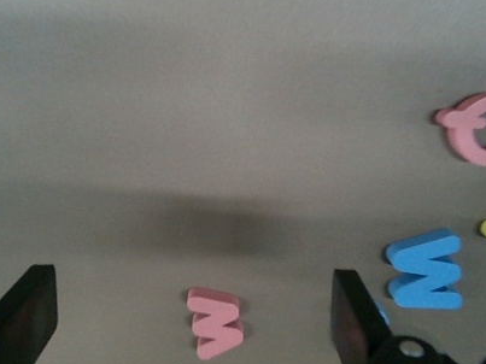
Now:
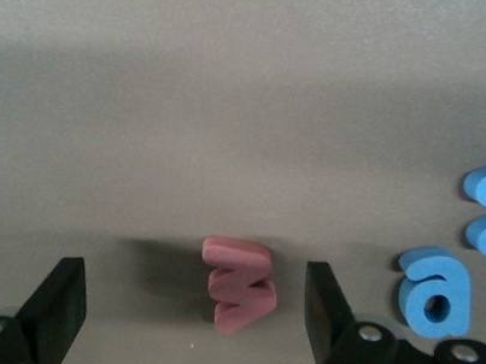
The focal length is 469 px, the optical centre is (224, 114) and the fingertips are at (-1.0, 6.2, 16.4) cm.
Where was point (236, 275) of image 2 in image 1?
[213, 318]
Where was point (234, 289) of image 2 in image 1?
[211, 328]
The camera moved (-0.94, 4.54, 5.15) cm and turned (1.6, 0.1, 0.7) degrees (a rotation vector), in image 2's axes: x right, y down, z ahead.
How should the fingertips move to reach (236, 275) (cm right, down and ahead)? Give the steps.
Same point in image 1: (213, 318)
Lens distortion: small
Without the rotation = (213, 318) rotated by (-1.6, -0.1, -0.7) degrees = (215, 334)
Shift in y = 334 − 275 = 59 px
Pixels from centre = 334 − 114 = 220 px
Depth = (focal length × move down − pixels from centre × move ahead) / shift = (469 × 4.54 − 220 × 5.15) / 59 = (2129.26 − 1133) / 59 = 996.26 / 59 = 16.9 cm
Right of the camera = (x − centre x) × depth / focal length = (236 − 224) × 16.9 / 469 = 0.4 cm
Down from the camera = (y − centre y) × depth / focal length = (275 − 114) × 16.9 / 469 = 5.8 cm
From the fingertips = (right, down, depth) − fingertips = (0.4, 5.8, 16.9) − (-1.0, 6.2, 16.4) = (1.4, -0.4, 0.5) cm
Is that point where the fingertips would close? maybe
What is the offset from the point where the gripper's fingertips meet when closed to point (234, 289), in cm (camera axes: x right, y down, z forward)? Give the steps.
Same point in image 1: (211, 328)
Lens distortion: small
Without the rotation = (211, 328) rotated by (-1.6, -0.1, -0.7) degrees = (213, 344)
Shift in y = 344 − 289 = 55 px
Pixels from centre = 344 − 114 = 230 px
Depth = (focal length × move down − pixels from centre × move ahead) / shift = (469 × 4.54 − 230 × 5.15) / 55 = (2129.26 − 1184.5) / 55 = 944.76 / 55 = 17.2 cm
Right of the camera = (x − centre x) × depth / focal length = (234 − 224) × 17.2 / 469 = 0.4 cm
Down from the camera = (y − centre y) × depth / focal length = (289 − 114) × 17.2 / 469 = 6.4 cm
From the fingertips = (right, down, depth) − fingertips = (0.4, 6.4, 17.2) − (-1.0, 6.2, 16.4) = (1.4, 0.2, 0.8) cm
Is that point where the fingertips would close? maybe
